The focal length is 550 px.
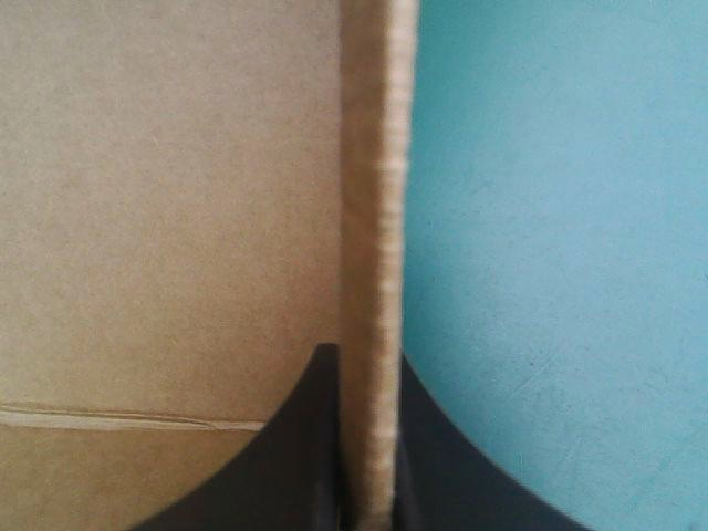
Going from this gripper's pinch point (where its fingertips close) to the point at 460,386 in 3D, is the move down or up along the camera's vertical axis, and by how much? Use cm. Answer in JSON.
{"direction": "down", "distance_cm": 6.0}

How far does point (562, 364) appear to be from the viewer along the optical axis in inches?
13.21

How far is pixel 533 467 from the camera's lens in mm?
324

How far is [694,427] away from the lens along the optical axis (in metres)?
0.31

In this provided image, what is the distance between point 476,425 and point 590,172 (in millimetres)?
179

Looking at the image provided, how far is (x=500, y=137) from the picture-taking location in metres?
0.38

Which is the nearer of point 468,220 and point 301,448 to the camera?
point 301,448

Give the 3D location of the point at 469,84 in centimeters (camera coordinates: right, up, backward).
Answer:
(8.4, 11.1, -39.2)

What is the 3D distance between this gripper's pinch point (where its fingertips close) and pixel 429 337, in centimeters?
23.8

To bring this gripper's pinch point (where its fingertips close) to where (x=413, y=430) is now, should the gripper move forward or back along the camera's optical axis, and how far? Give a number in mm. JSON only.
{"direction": "back", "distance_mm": 37}

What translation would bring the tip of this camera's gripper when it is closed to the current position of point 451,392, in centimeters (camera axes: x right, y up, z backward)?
(6.1, -6.3, -22.1)

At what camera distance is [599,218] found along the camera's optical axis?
0.35 m

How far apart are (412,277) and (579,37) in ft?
0.68

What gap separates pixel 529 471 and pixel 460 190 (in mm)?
180

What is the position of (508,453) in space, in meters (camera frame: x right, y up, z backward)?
(0.093, -0.128, -0.329)

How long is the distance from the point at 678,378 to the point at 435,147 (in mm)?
207

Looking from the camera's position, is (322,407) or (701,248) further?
(701,248)

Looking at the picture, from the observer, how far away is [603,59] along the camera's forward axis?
0.38 m

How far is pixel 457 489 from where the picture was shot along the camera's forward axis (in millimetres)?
68

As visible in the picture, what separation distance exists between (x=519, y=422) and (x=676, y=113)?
224mm

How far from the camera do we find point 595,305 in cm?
34.0

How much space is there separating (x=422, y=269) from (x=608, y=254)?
0.383 ft

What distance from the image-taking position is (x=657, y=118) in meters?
0.36

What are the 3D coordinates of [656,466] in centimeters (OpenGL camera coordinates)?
(17.2, -12.9, -31.3)

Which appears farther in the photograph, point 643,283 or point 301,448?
point 643,283
